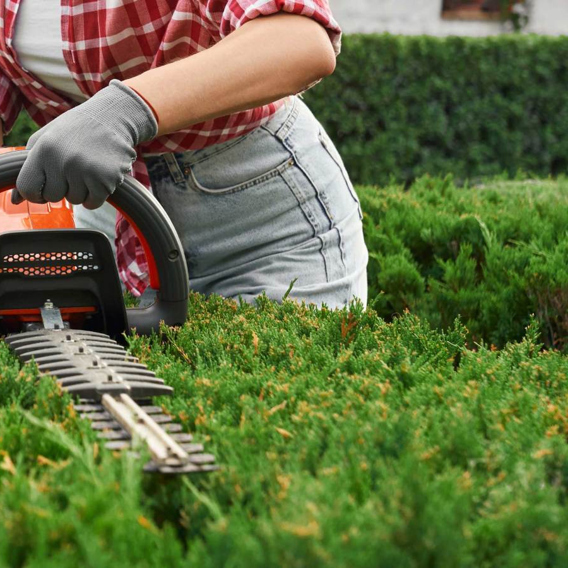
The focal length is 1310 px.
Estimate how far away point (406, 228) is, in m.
1.614
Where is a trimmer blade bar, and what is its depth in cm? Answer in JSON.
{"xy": [114, 395], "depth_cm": 79.8}
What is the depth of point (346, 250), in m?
1.226
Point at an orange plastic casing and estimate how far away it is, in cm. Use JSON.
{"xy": [9, 218], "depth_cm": 102.4}
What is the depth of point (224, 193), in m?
1.195
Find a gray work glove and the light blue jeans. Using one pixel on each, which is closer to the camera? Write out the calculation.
Gray work glove: at (86, 149), depth ≈ 90.2 cm
Light blue jeans: at (262, 213), depth ≈ 120.3 cm
Comparison: 90.2 < 120.3
Closer to the camera: gray work glove
